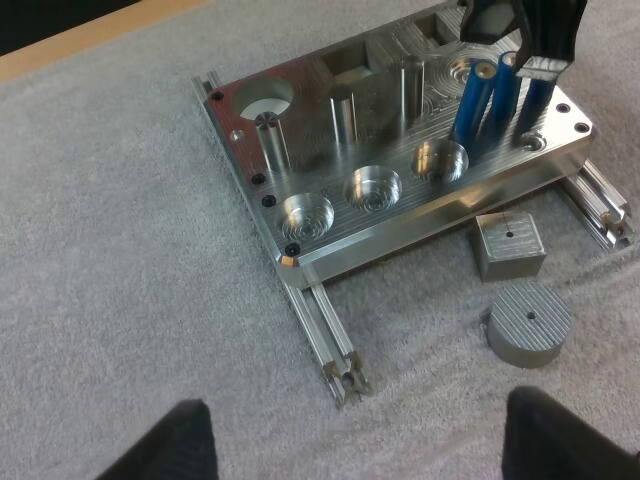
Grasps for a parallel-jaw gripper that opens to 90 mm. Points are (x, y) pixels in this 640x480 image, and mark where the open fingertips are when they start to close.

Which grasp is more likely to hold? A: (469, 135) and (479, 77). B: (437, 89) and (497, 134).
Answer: B

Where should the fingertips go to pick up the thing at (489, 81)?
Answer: [[460, 88], [495, 120]]

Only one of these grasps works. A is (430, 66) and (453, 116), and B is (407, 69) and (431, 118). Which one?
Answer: B

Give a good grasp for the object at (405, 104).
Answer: [[385, 96], [437, 95]]

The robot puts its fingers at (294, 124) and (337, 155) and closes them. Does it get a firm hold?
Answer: No

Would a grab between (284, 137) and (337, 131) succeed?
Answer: No

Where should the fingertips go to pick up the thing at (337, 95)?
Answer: [[319, 126], [370, 120]]

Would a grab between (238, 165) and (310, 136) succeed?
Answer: Yes

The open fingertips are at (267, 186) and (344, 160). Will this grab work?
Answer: No

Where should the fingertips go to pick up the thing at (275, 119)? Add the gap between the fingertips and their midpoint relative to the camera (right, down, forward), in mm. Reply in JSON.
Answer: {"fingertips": [[248, 157], [301, 143]], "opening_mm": 38, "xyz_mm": [-41, -71, 432]}

